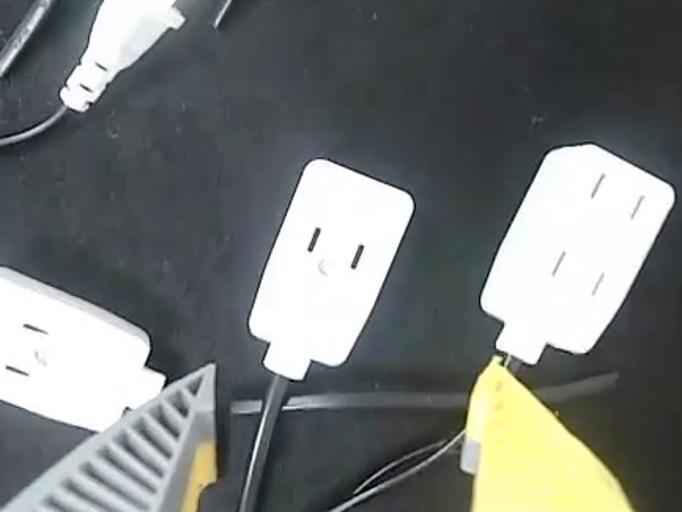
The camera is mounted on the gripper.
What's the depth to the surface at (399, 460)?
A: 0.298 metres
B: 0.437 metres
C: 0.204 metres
C: 0.204 metres
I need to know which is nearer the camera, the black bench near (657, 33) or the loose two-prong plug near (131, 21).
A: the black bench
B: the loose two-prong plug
B: the loose two-prong plug
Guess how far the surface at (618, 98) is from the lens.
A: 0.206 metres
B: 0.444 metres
A: 0.206 metres
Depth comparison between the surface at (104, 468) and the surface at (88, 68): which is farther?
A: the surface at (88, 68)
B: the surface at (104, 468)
A: the surface at (88, 68)
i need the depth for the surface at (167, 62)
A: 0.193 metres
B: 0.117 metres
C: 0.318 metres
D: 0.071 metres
A: 0.193 metres
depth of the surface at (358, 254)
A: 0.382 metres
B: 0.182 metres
B: 0.182 metres
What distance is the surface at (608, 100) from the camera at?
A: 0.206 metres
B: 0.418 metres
A: 0.206 metres
